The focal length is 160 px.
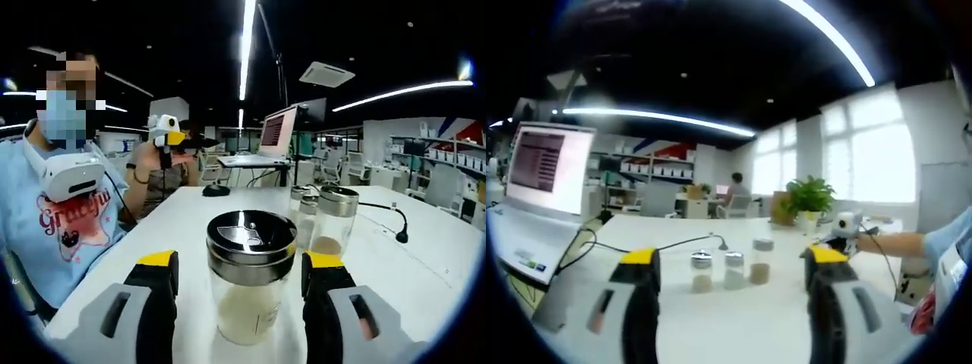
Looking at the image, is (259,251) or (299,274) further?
(299,274)

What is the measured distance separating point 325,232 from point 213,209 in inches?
12.79

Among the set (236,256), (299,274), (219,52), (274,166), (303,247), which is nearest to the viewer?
(236,256)

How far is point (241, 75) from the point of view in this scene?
2.86 metres

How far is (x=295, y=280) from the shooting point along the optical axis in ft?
0.59

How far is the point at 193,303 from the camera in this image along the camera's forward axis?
0.14 m

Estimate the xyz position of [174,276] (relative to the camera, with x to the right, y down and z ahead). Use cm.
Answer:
(-4.2, 5.9, 8.1)

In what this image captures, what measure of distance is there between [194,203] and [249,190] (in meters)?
0.25

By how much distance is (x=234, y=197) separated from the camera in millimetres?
559

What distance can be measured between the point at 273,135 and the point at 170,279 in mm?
786

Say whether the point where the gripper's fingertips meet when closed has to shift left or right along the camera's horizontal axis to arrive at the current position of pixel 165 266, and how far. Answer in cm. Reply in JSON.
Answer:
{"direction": "left", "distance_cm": 5.6}

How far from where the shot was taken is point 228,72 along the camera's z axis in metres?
2.96

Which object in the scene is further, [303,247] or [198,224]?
[198,224]

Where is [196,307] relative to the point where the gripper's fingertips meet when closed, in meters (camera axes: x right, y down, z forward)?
(-0.061, 0.085, 0.005)

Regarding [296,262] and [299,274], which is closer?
[299,274]

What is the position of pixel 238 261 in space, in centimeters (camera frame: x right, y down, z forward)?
(-0.2, 3.9, 7.2)

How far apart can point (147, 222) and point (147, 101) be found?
523.1 cm

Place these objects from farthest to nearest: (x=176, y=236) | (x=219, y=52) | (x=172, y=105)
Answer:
(x=172, y=105)
(x=219, y=52)
(x=176, y=236)

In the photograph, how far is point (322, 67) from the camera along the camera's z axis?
2.05 meters

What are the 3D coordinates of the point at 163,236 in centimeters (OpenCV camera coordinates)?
(-15.4, 10.9, 27.6)

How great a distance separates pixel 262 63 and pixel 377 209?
3212 millimetres

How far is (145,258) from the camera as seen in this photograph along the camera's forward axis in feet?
0.27

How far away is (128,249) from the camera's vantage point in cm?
21.3

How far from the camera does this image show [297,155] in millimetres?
1785

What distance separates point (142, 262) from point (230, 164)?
1.723ft

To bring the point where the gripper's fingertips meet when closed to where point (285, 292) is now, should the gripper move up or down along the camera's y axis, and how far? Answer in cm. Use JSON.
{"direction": "down", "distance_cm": 8.4}

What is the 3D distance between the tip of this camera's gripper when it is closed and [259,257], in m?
0.06
